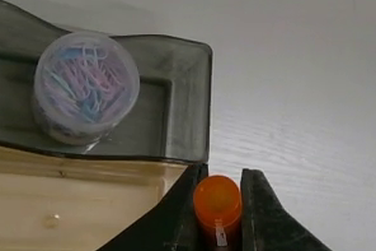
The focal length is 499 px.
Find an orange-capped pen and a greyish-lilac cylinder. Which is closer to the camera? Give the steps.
Orange-capped pen: at (216, 204), depth ≈ 11.0 cm
Greyish-lilac cylinder: at (88, 80), depth ≈ 29.6 cm
Depths: 11.0 < 29.6
Closer: orange-capped pen
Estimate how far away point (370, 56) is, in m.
0.47
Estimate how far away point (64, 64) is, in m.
0.29
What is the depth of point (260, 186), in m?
0.12
